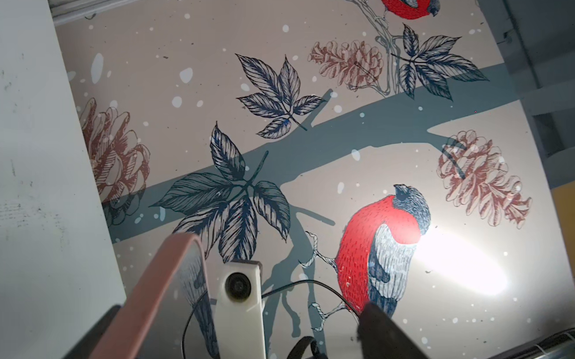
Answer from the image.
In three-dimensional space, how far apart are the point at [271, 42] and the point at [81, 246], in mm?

539 mm

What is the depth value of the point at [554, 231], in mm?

786 mm

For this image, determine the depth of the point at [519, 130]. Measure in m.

0.751 m

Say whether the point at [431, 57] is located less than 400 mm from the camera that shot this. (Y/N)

N

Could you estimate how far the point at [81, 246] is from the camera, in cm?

44.5 cm

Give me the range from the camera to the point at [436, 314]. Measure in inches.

29.5 in

